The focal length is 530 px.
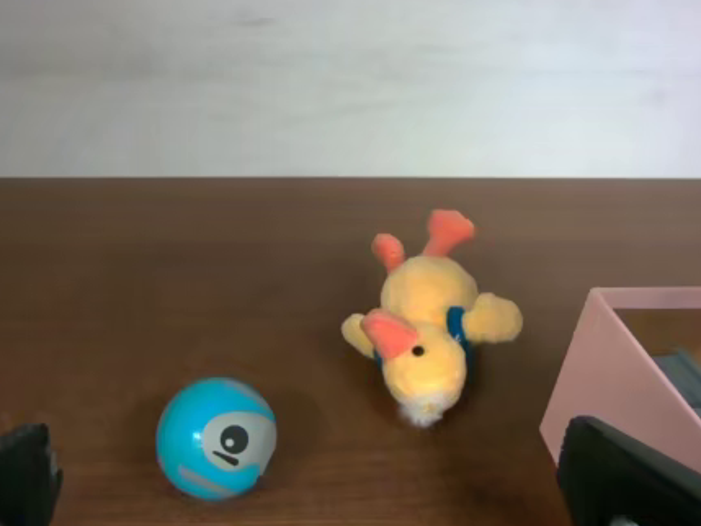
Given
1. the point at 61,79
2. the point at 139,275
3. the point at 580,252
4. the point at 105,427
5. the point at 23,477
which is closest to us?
the point at 23,477

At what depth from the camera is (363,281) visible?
1.471 feet

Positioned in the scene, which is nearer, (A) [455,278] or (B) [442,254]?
(A) [455,278]

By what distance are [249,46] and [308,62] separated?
64 millimetres

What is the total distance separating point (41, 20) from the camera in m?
0.512

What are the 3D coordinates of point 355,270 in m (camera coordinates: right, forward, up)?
(0.003, 0.463, -0.006)

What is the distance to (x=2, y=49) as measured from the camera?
52.2 cm

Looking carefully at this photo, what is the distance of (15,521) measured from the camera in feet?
0.260

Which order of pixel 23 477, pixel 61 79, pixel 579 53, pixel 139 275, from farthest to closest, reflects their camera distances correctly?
pixel 579 53 → pixel 61 79 → pixel 139 275 → pixel 23 477

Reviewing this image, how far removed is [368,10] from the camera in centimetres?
54.0

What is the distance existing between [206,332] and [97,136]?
32.9 cm

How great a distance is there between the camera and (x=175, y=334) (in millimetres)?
377

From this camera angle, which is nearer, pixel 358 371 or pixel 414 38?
pixel 358 371

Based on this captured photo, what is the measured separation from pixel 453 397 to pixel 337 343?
10.1 cm

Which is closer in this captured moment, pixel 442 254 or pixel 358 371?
pixel 358 371

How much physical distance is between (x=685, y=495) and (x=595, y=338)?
212 mm

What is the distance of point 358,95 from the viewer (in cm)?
58.3

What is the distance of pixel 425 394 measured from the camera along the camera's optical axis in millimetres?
299

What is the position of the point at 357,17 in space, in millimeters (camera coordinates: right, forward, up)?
(6, 542, 252)

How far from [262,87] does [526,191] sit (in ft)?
1.048

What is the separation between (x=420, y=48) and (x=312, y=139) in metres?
0.150

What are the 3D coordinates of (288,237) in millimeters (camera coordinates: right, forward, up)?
(-60, 504, 24)

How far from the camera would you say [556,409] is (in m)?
0.304
